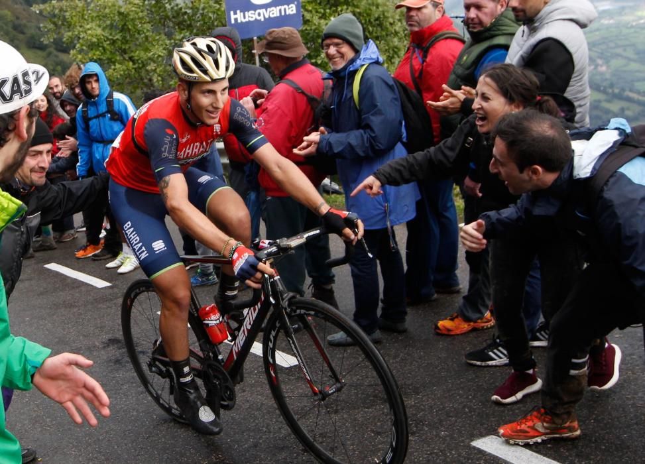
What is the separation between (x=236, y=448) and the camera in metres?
3.91

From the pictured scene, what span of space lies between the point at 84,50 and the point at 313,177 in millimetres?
13121

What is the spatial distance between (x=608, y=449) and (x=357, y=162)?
2.41 meters

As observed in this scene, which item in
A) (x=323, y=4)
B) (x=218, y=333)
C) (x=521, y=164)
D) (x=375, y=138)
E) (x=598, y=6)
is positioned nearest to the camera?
(x=521, y=164)

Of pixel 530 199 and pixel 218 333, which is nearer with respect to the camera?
pixel 530 199

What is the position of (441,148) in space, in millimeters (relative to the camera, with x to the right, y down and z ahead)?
(722, -504, 4410)

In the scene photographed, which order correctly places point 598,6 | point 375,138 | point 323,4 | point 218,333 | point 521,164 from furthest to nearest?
point 323,4 > point 598,6 > point 375,138 > point 218,333 > point 521,164

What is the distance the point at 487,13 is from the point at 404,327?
2.22 meters

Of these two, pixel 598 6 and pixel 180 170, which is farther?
pixel 598 6

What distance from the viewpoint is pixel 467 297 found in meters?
5.11

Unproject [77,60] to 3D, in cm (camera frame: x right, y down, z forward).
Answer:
(-572, -400, 1700)

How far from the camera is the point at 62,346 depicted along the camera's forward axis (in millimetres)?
5840

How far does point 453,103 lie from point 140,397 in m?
2.75

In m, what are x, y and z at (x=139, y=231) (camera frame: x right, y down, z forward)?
(-0.99, -0.01, 3.93)

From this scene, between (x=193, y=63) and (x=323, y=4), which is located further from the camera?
(x=323, y=4)

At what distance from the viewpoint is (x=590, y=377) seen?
4109 mm

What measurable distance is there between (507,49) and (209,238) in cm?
260

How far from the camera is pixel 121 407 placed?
455 centimetres

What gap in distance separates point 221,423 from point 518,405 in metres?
1.64

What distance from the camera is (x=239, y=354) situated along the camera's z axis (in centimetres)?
383

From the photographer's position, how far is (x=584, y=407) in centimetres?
390

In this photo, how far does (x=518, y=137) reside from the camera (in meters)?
3.15

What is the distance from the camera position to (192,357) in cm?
408
